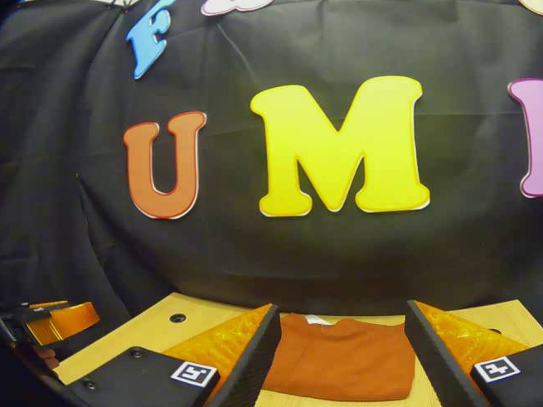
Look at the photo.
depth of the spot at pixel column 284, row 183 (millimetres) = 464
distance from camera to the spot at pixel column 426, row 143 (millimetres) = 366
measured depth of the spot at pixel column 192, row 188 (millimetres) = 543
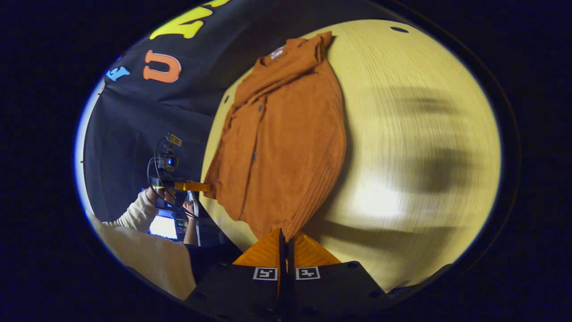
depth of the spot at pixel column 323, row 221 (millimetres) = 155
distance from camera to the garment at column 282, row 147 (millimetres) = 220
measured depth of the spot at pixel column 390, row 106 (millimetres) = 122
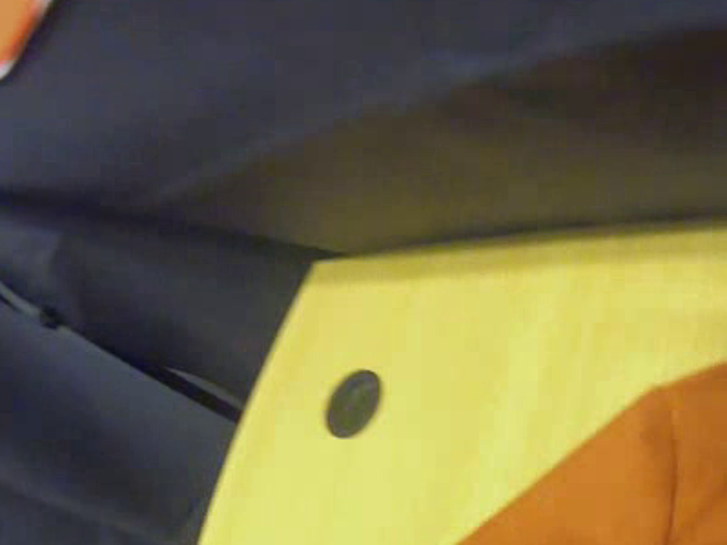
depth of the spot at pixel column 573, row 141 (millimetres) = 246
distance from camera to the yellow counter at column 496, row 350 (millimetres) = 348
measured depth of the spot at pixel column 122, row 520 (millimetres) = 752
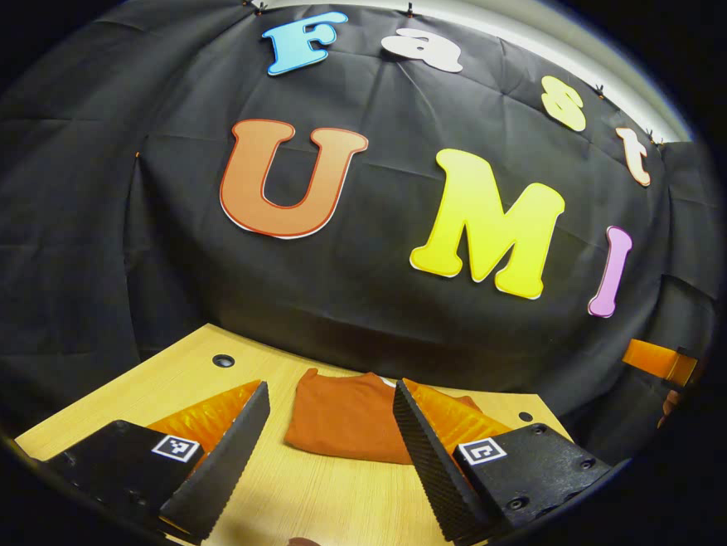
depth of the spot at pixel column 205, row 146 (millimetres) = 482
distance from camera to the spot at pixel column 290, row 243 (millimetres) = 553
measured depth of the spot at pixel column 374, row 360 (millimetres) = 652
